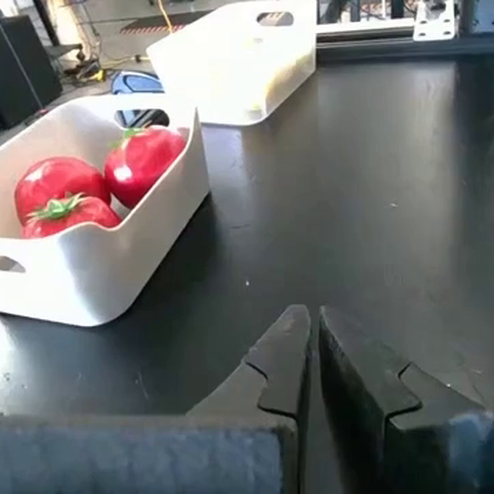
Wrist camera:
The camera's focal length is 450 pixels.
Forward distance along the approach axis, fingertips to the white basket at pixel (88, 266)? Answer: about 0.148 metres
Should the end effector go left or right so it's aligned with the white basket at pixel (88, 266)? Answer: left
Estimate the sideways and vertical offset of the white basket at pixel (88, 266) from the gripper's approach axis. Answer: left: 0.122 metres / down: 0.043 metres
